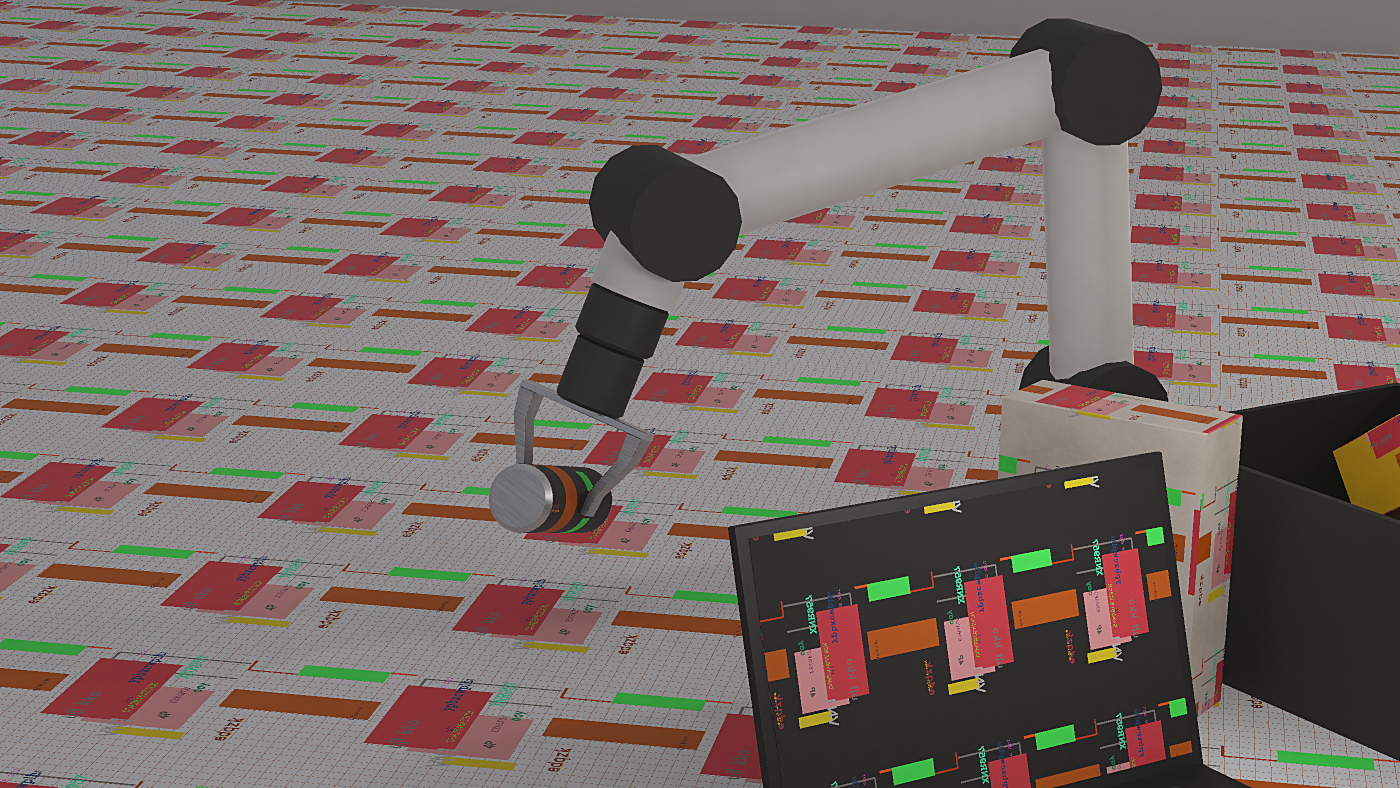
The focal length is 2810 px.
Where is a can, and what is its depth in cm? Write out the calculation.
Location: (545, 499)
Opposite edges: (550, 465), (550, 532)
Span in pixels = 532 - 465 = 67 px
Actual span ~ 5.1 cm
Depth = focal length * actual span / span in pixels = 2810 * 5.1 / 67 = 213.9 cm
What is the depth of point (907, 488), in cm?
260.4
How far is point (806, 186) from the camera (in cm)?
219.2
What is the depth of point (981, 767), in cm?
184.2
